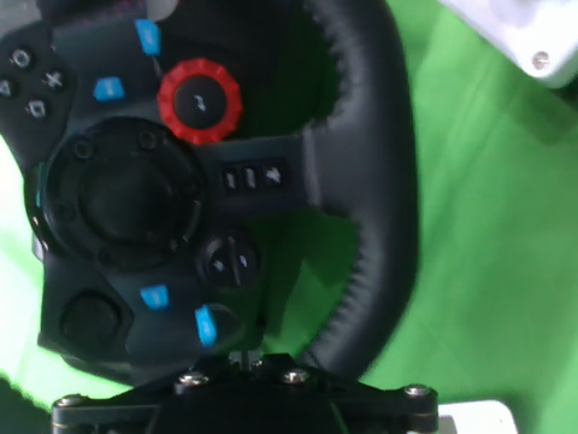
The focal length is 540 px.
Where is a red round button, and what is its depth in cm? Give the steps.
Location: (195, 70)
Endpoints: (173, 69), (228, 135)
Span in pixels = √((228 − 173)² + (135 − 69)²) = 86 px
True span ≈ 3.6 cm
Depth = focal length × true span ÷ span in pixels = 540 × 3.6 ÷ 86 = 22.6 cm
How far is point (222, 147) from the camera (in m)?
0.244
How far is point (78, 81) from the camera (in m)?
0.229
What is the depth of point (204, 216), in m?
0.250
